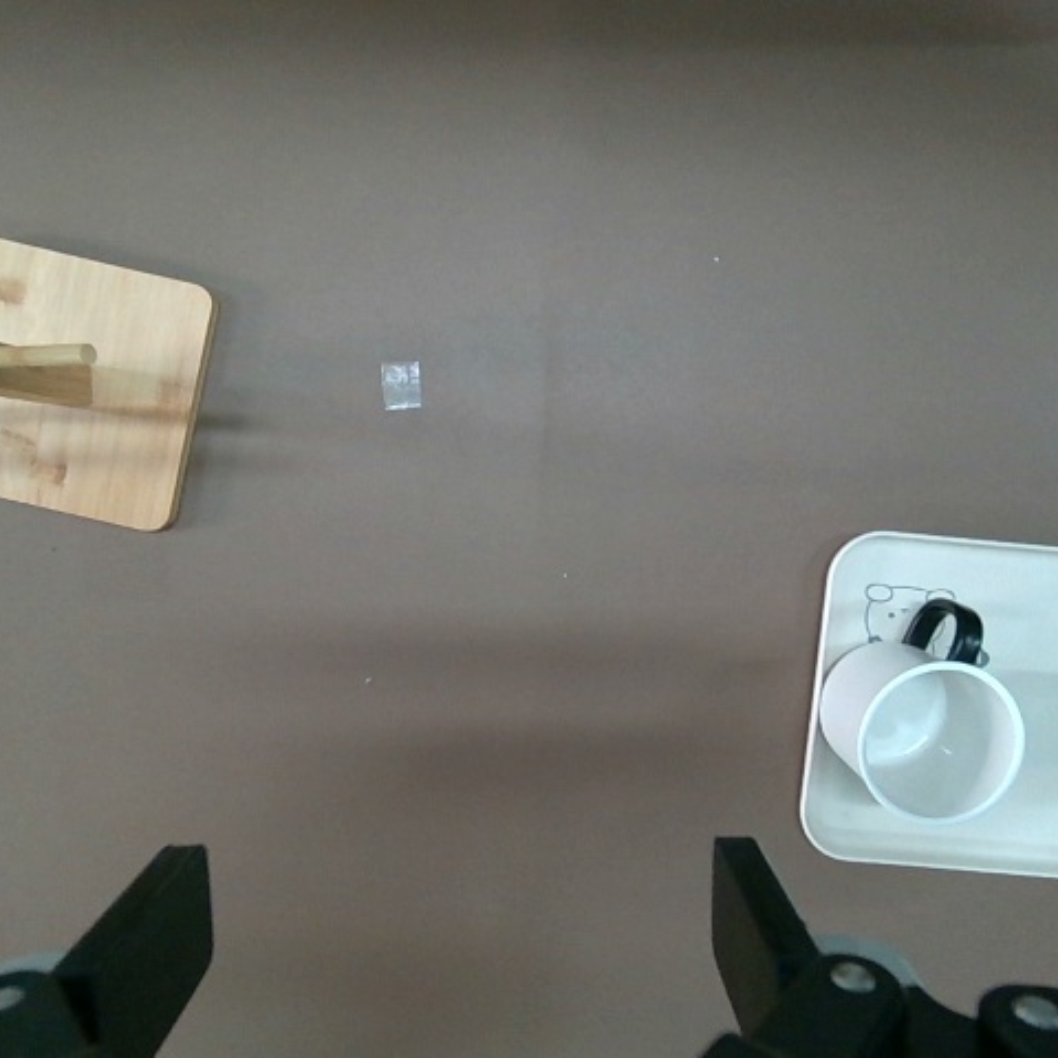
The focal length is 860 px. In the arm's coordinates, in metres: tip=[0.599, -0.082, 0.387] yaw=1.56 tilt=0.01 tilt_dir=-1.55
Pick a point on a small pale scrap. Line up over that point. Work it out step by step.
Small pale scrap: at (397, 375)
Spot straight below the gripper: (511, 580)
Offset right in the picture ≈ -0.070 m
Offset up in the picture ≈ 0.133 m
Picture right, in the arm's axes = (cos(yaw), sin(yaw)) = (cos(1.56), sin(1.56)) = (0.011, 1.000)
Picture up, in the arm's axes = (-sin(yaw), cos(yaw)) = (-1.000, 0.011)
Move = offset right × picture right + offset up × picture up = -0.070 × (0.011, 1.000) + 0.133 × (-1.000, 0.011) = (-0.134, -0.069) m
Target = tip + move = (0.599, -0.082) + (-0.134, -0.069) = (0.465, -0.151) m
Length of the move = √((-0.134)² + (-0.069)²) = 0.151 m
Lined up before moving (within 0.02 m)? 0.151 ≥ 0.02, so no
